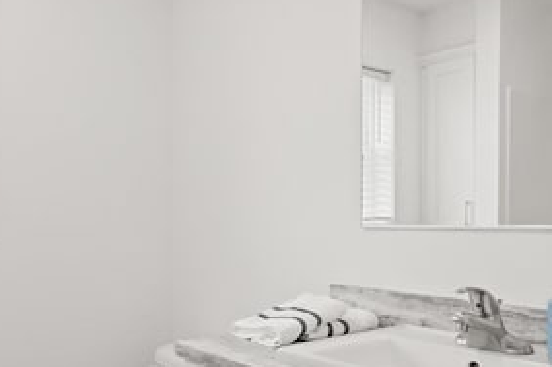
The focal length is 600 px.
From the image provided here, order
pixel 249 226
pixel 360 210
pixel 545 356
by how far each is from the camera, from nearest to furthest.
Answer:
pixel 545 356 < pixel 360 210 < pixel 249 226

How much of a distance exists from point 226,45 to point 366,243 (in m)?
0.94

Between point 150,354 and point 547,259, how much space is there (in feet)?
5.14

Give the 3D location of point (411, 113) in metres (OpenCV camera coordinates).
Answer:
(0.36, -0.19, 1.70)

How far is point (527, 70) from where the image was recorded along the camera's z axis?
4.80 feet

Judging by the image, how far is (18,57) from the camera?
2.08 meters

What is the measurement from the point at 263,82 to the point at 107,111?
0.65 meters

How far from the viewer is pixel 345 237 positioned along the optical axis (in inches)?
70.8

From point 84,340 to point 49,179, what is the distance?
62 cm

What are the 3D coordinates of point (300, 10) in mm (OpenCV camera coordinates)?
(70, -543, 1957)

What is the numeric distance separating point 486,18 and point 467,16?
52mm

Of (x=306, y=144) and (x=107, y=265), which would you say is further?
(x=107, y=265)

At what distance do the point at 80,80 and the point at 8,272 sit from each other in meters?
0.76

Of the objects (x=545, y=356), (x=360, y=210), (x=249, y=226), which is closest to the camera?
(x=545, y=356)

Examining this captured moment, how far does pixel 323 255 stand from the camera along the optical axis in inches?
73.0

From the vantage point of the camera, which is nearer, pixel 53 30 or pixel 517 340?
pixel 517 340

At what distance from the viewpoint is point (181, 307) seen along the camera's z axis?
7.88ft

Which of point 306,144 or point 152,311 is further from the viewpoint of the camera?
point 152,311

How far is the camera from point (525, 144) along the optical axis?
4.79 ft

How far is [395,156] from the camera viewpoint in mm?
1716

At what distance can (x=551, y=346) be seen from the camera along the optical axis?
1206 mm

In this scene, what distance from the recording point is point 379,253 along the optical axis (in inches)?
67.2

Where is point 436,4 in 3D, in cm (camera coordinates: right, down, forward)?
(41, -46, 165)
